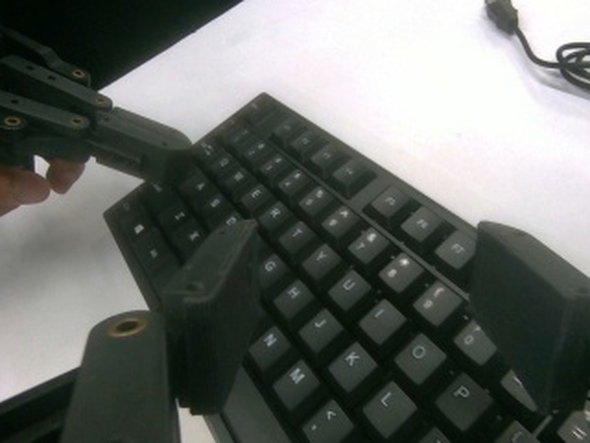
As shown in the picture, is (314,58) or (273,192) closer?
(273,192)

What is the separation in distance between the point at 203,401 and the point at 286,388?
0.263 ft

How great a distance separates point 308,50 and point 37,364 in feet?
0.902

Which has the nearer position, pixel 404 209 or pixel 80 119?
pixel 404 209

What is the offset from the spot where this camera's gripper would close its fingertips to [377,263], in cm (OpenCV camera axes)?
(1.5, 1.0, 5.1)

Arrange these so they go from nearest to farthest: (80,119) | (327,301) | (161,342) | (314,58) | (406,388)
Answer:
(161,342) → (406,388) → (327,301) → (80,119) → (314,58)

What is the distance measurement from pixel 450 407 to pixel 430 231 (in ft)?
0.217

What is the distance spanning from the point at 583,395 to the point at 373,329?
0.081 meters

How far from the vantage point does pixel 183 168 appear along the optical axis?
22.0 centimetres

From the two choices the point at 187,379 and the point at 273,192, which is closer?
the point at 187,379

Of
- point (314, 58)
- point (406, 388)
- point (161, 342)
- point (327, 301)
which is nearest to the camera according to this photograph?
point (161, 342)

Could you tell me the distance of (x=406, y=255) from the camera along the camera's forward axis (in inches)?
6.21

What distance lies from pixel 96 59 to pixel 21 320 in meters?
0.317

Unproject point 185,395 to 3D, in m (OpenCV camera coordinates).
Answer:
(-0.019, 0.030, 0.070)

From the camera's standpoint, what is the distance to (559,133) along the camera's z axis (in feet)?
0.639

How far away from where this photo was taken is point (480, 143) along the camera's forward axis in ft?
0.684

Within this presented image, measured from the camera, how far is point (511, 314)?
0.263 feet

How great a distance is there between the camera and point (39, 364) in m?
0.217

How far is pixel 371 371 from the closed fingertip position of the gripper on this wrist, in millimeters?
53

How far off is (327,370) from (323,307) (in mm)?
25

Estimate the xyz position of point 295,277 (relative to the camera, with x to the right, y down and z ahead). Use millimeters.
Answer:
(1, 24, 172)

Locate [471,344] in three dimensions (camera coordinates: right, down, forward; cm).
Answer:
(5.9, 4.1, 13.0)

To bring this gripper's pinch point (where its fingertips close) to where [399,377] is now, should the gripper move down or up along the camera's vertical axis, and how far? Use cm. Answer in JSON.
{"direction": "down", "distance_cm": 4.7}

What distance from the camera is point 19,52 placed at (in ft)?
0.687

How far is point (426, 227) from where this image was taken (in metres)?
0.161

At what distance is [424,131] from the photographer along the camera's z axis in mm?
227

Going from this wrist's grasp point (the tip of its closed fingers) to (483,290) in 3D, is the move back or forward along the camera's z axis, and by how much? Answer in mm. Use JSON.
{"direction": "back", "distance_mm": 20}
